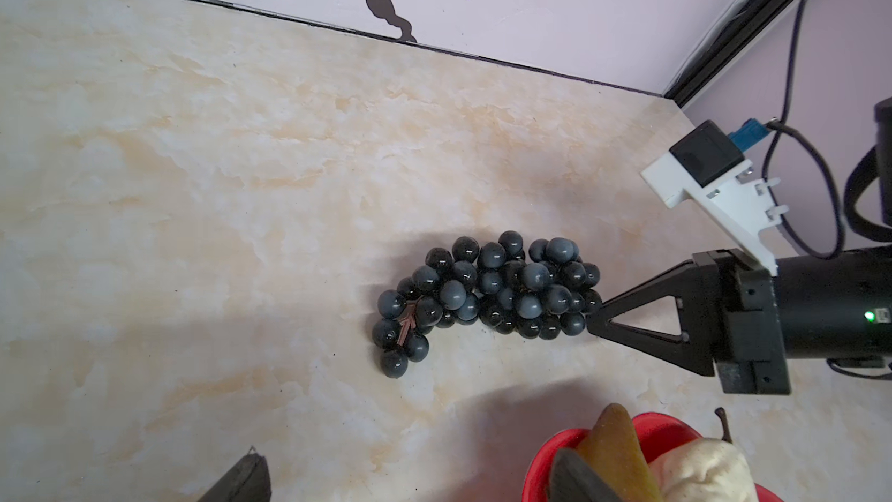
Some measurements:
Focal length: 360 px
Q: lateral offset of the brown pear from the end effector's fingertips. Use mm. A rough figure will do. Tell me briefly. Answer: 107 mm to the right.
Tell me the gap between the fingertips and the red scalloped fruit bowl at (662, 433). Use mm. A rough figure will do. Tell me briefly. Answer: The red scalloped fruit bowl is 215 mm away.
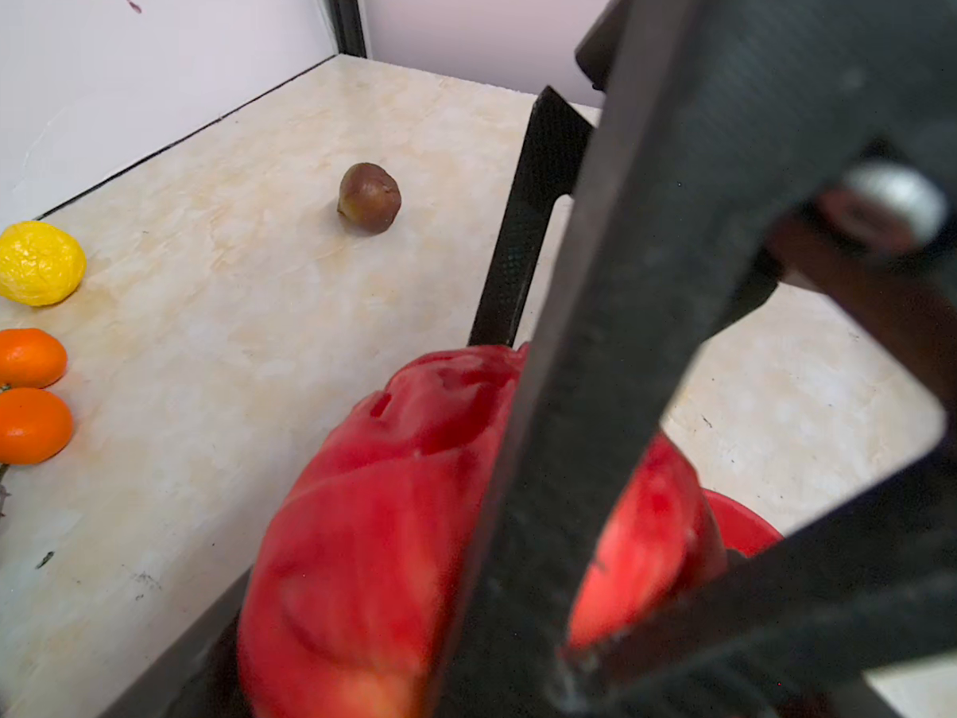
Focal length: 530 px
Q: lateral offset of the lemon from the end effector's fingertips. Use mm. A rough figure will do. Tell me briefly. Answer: 318 mm to the left.
